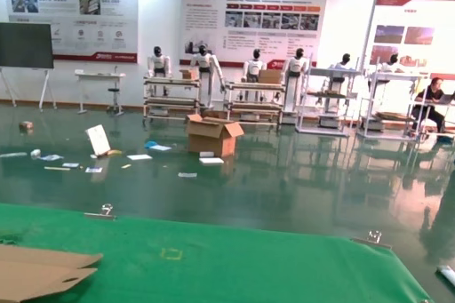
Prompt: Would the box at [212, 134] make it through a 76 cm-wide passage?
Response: Yep.

